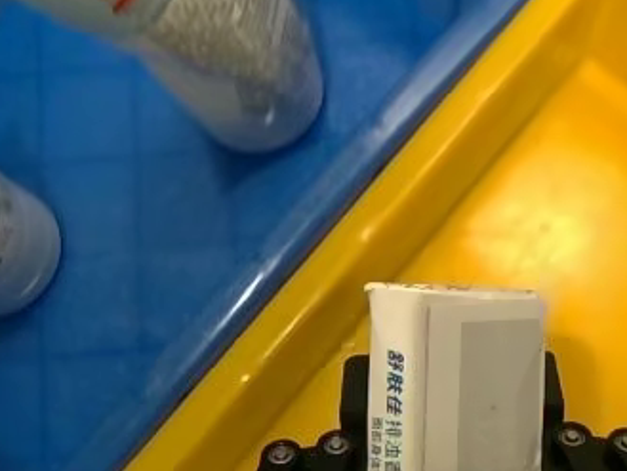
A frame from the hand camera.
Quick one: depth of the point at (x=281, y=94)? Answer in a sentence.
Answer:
Relative to the camera, the point at (x=281, y=94) sits at a depth of 22.5 cm.
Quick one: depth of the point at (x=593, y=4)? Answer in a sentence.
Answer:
Relative to the camera, the point at (x=593, y=4) sits at a depth of 21.5 cm.
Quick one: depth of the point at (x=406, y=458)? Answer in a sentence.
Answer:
Relative to the camera, the point at (x=406, y=458) sits at a depth of 14.1 cm.
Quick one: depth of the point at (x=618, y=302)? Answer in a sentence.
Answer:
Relative to the camera, the point at (x=618, y=302) sits at a depth of 23.9 cm.
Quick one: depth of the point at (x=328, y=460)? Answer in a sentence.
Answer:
Relative to the camera, the point at (x=328, y=460) sits at a depth of 15.0 cm.
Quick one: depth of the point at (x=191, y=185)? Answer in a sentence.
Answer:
Relative to the camera, the point at (x=191, y=185) sits at a depth of 27.4 cm.
